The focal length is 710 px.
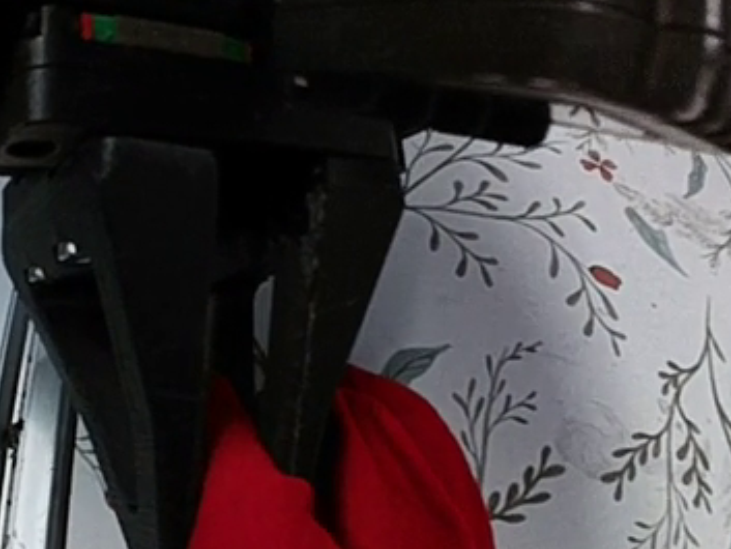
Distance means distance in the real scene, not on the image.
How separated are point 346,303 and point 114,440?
0.168 feet

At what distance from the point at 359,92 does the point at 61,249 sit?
0.238 ft

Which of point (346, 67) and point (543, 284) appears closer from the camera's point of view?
point (346, 67)

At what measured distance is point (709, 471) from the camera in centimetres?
17.7

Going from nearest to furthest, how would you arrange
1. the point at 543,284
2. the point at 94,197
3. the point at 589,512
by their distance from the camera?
the point at 94,197
the point at 589,512
the point at 543,284

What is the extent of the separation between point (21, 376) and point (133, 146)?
0.094 metres

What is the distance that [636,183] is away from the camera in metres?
0.247

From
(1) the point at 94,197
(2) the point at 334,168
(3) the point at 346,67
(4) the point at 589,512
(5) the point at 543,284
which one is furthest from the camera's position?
(5) the point at 543,284

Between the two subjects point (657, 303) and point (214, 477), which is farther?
point (657, 303)

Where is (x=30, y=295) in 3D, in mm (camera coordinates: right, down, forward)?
(-67, 4, 130)

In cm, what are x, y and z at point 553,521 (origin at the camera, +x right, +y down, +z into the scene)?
(4.7, 5.9, 16.2)

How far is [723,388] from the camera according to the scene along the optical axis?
0.196 m

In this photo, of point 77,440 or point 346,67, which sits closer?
point 346,67

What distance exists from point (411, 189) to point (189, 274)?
0.128 m

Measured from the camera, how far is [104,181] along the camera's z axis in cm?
9.5

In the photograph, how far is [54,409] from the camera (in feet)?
0.515

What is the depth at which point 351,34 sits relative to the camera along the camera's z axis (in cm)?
6.9

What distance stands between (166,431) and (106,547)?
0.053 m

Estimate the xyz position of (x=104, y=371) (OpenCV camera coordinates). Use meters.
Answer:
(-0.051, 0.019, 0.131)

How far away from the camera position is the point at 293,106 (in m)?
0.116

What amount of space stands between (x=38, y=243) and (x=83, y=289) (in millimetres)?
15

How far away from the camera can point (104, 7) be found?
0.318ft

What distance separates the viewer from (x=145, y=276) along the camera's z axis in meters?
0.101
